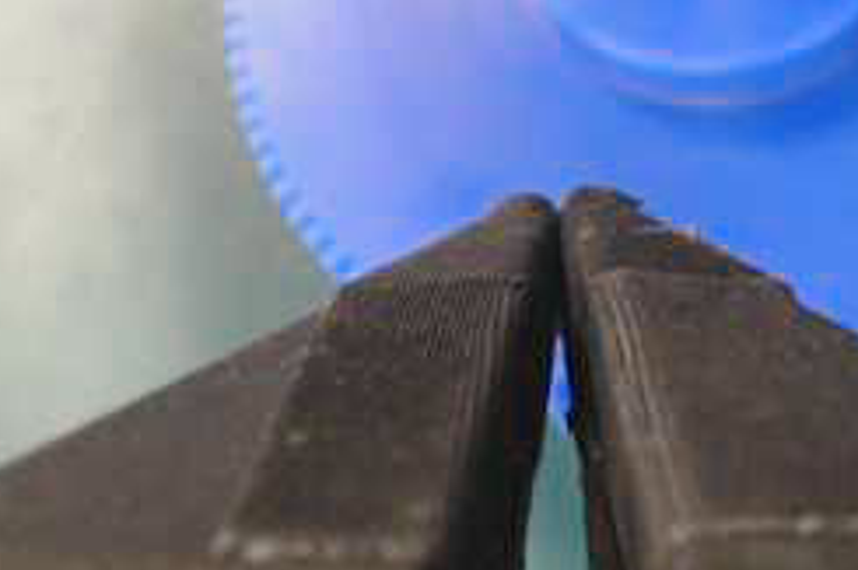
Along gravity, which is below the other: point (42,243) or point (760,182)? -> It's point (42,243).
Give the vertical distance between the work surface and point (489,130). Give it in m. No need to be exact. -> Its height is 0.05 m.
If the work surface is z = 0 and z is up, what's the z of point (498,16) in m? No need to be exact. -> It's 0.05 m up.
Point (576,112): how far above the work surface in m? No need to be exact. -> Its height is 0.05 m.
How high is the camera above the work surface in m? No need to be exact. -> The camera is at 0.32 m.
